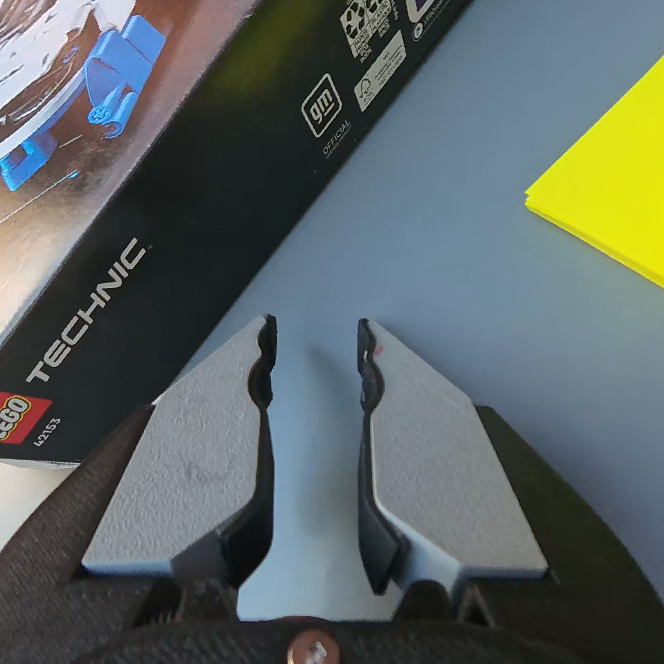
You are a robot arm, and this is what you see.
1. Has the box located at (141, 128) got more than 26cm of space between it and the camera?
no
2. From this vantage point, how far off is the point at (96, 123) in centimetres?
14.2cm
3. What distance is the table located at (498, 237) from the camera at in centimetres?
15.4cm
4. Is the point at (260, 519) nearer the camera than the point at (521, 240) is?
yes
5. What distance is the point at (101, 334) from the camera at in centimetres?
14.6cm
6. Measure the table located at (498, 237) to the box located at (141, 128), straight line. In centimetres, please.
12.2cm
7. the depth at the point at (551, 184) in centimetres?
14.6cm
